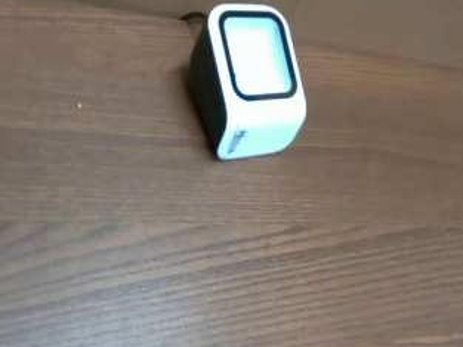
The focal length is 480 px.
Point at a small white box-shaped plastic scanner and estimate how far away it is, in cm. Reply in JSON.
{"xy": [247, 90], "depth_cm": 43.0}
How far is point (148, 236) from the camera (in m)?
0.41
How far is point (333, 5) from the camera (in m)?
0.56
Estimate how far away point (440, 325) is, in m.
0.48
